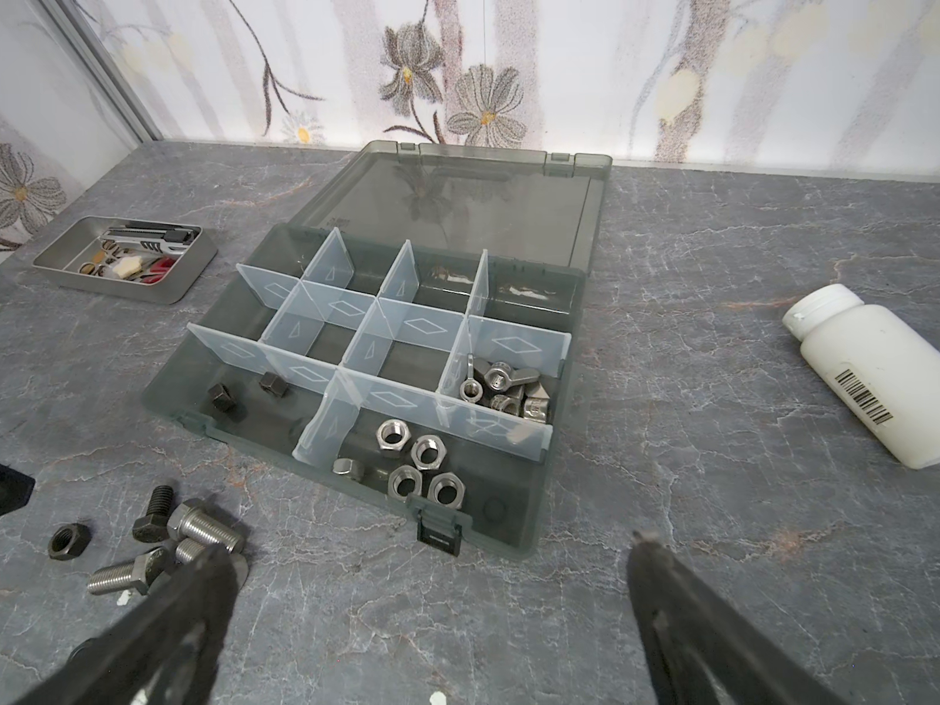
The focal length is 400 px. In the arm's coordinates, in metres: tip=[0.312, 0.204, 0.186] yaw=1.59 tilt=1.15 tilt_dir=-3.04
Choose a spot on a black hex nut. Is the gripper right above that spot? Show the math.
Black hex nut: pixel (69, 541)
Going straight down, the gripper lands at: (479, 637)
Gap right in the picture ≈ -0.302 m
Gap up in the picture ≈ 0.056 m
Picture right, in the arm's axes = (cos(yaw), sin(yaw)) = (cos(1.59), sin(1.59)) = (-0.019, 1.000)
Picture up, in the arm's axes = (-sin(yaw), cos(yaw)) = (-1.000, -0.019)
Move = gap right * picture right + gap up * picture up = -0.302 * (-0.019, 1.000) + 0.056 * (-1.000, -0.019) = (-0.050, -0.303) m
Goal = tip + move = (0.312, 0.204) + (-0.050, -0.303) = (0.262, -0.099) m
Length of the move = sqrt((-0.050)^2 + (-0.303)^2) = 0.307 m
Lined up (within 0.02 m)? 0.307 >= 0.02, so no
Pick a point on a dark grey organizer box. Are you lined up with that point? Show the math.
Dark grey organizer box: pixel (359, 309)
Going straight down, the gripper lands at: (479, 637)
Gap right in the picture ≈ -0.079 m
Gap up in the picture ≈ 0.208 m
Picture right, in the arm's axes = (cos(yaw), sin(yaw)) = (cos(1.59), sin(1.59)) = (-0.019, 1.000)
Picture up, in the arm's axes = (-sin(yaw), cos(yaw)) = (-1.000, -0.019)
Move = gap right * picture right + gap up * picture up = -0.079 * (-0.019, 1.000) + 0.208 * (-1.000, -0.019) = (-0.206, -0.083) m
Goal = tip + move = (0.312, 0.204) + (-0.206, -0.083) = (0.106, 0.121) m
Length of the move = sqrt((-0.206)^2 + (-0.083)^2) = 0.222 m
Lined up (within 0.02 m)? 0.222 >= 0.02, so no
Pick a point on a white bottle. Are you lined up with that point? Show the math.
White bottle: pixel (860, 343)
Going straight down, the gripper lands at: (479, 637)
Gap right in the picture ≈ 0.252 m
Gap up in the picture ≈ 0.136 m
Picture right, in the arm's axes = (cos(yaw), sin(yaw)) = (cos(1.59), sin(1.59)) = (-0.019, 1.000)
Picture up, in the arm's axes = (-sin(yaw), cos(yaw)) = (-1.000, -0.019)
Move = gap right * picture right + gap up * picture up = 0.252 * (-0.019, 1.000) + 0.136 * (-1.000, -0.019) = (-0.141, 0.249) m
Goal = tip + move = (0.312, 0.204) + (-0.141, 0.249) = (0.171, 0.453) m
Length of the move = sqrt((-0.141)^2 + 0.249^2) = 0.286 m
Lined up (within 0.02 m)? 0.286 >= 0.02, so no
